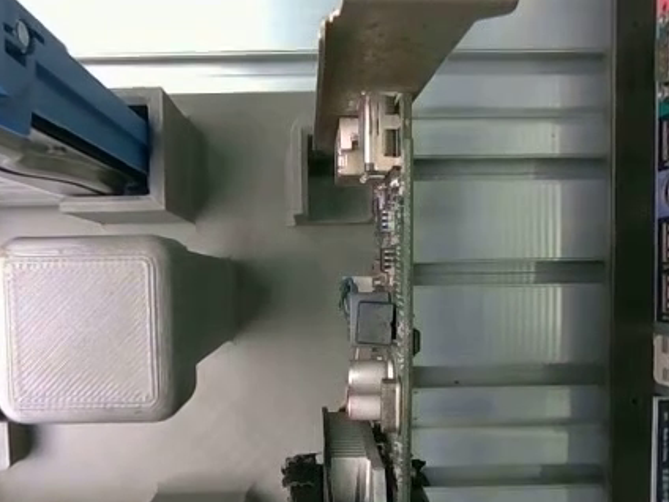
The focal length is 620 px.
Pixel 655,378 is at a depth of 8.8 in.
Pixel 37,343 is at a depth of 3.6 in.
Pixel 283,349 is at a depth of 9.2 in.
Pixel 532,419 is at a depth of 9.4 in.
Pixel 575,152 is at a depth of 9.5 in.
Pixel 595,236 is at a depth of 9.5 in.
